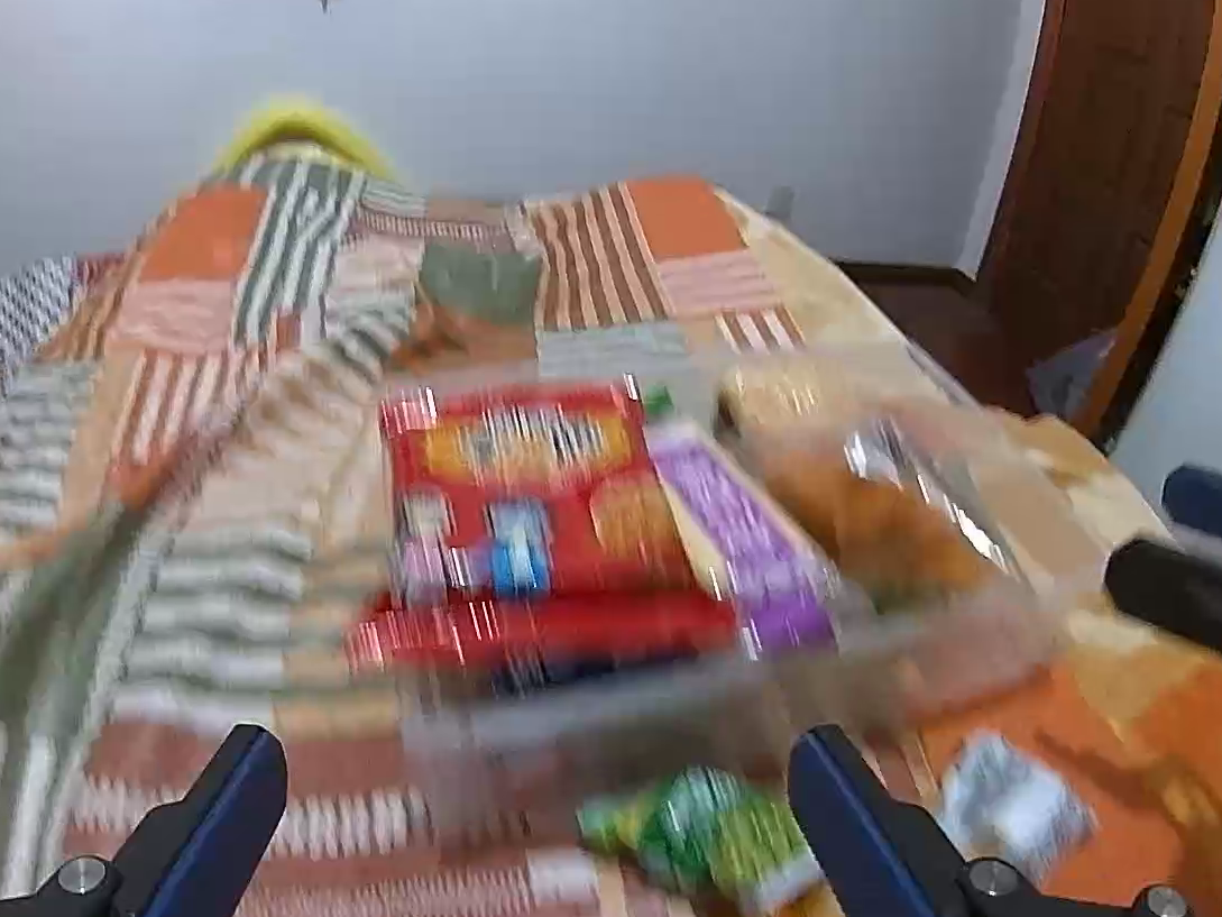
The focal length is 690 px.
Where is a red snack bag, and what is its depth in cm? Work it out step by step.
Pixel: (523, 491)
Opposite edges: (394, 499), (660, 483)
Size in pixels = √((660 − 394)² + (499 − 483)²) = 266 px
Real size ≈ 7.3 cm
Distance from the camera = focal length × real size ÷ size in pixels = 690 × 7.3 ÷ 266 = 18.9 cm
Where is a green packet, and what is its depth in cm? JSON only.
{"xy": [697, 830], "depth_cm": 17.7}
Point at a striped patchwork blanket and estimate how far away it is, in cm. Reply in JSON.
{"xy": [118, 535], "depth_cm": 29.3}
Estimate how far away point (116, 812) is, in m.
0.21
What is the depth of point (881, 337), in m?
0.56
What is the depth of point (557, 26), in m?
1.21
